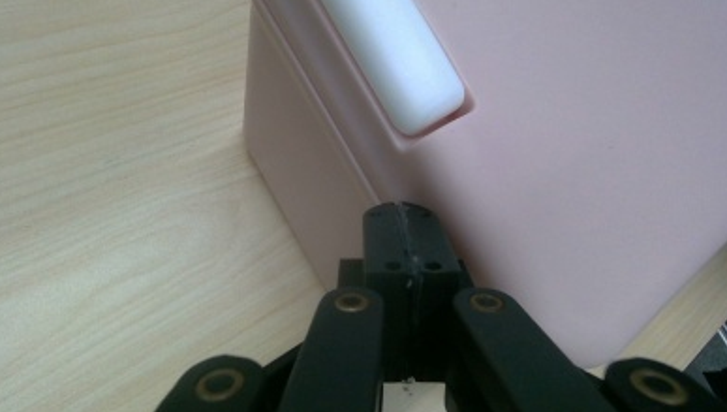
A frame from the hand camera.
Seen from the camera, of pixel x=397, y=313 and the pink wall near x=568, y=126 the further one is the pink wall near x=568, y=126.
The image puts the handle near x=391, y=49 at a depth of 9 cm.
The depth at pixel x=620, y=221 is 10 cm.
